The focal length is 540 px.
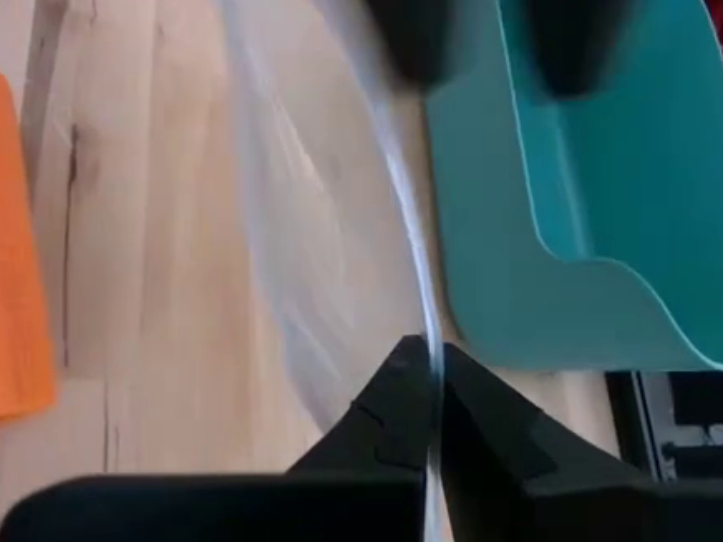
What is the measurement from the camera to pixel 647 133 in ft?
1.212

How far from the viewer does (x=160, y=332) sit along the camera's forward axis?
0.203 metres

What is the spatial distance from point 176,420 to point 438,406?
0.458ft

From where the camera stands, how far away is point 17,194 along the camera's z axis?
0.509ft

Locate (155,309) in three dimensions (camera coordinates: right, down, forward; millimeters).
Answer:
(-77, 14, 204)

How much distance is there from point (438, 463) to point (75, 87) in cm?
19.9

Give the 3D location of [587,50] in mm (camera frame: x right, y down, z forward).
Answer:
(33, -32, 77)

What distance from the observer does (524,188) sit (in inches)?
9.53

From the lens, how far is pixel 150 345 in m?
0.199

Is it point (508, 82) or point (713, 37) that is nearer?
point (508, 82)

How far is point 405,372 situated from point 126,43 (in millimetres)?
207

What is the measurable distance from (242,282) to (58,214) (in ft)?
0.236

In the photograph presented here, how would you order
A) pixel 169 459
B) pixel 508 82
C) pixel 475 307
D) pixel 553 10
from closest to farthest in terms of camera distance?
1. pixel 553 10
2. pixel 169 459
3. pixel 508 82
4. pixel 475 307

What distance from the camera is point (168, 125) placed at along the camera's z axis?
0.228 meters

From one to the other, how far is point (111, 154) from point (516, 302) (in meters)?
0.186

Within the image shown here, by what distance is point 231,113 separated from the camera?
0.248 meters

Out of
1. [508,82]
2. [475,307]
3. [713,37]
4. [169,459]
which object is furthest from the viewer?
[713,37]

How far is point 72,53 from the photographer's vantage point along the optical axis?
212mm

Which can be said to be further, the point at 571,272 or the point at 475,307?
the point at 475,307

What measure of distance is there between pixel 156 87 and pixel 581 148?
310mm

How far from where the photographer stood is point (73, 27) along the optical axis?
0.215 m

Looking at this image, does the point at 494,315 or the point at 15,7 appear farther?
the point at 494,315

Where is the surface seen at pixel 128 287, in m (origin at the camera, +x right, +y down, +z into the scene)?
(-0.086, 0.006, 0.200)
